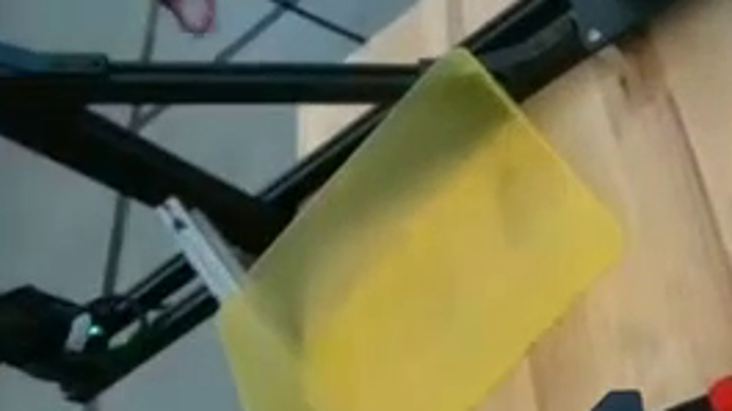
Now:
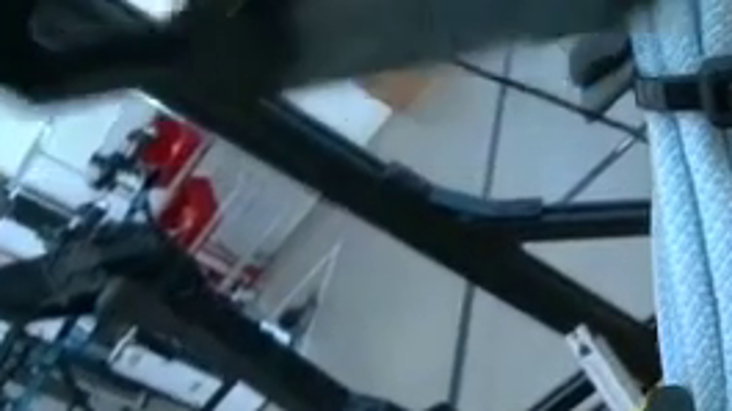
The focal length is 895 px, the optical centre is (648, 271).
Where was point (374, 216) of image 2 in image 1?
out of view
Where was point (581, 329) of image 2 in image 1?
[173, 202]
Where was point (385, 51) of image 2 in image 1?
moved
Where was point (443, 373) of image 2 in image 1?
[101, 229]
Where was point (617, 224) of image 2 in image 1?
[209, 90]
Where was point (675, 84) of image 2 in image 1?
moved
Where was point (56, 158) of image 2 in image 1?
out of view
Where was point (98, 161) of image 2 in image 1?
out of view
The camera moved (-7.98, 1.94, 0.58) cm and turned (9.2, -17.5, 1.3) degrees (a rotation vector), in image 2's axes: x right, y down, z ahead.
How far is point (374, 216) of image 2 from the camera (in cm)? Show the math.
In image 1: out of view, so can't triangulate
Depth ≈ 60.7 cm
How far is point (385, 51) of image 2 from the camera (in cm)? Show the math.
In image 1: it moved, so can't triangulate
Depth ≈ 11.6 cm
